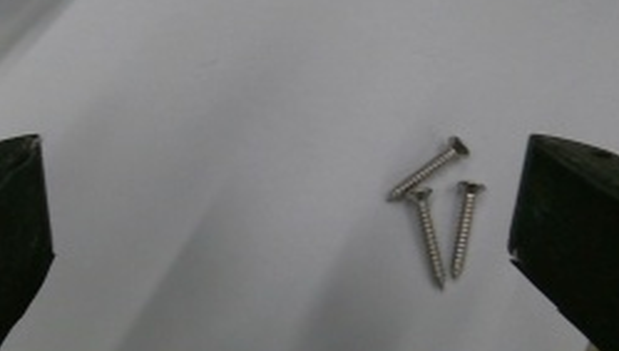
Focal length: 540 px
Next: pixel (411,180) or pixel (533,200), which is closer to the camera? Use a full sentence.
Measured from the camera, the closer of pixel (411,180) and pixel (533,200) is pixel (533,200).
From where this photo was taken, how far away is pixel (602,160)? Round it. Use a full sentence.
From where the picture was taken, pixel (602,160) is about 0.09 m away.
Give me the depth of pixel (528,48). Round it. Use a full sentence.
Pixel (528,48) lies at roughly 0.17 m from the camera.
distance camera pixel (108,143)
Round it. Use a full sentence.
Looking through the camera, pixel (108,143) is about 0.14 m away.
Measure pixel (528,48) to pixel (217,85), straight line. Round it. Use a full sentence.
Between pixel (528,48) and pixel (217,85), the distance is 0.09 m.
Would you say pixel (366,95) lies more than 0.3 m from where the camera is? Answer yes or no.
no
